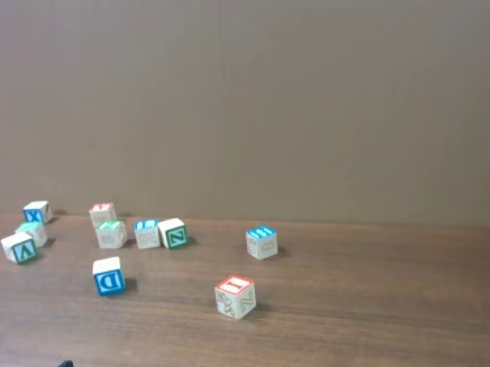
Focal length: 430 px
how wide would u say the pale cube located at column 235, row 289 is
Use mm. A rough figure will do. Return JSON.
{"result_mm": 39}
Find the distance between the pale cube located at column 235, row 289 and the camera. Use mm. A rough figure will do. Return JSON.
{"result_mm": 419}
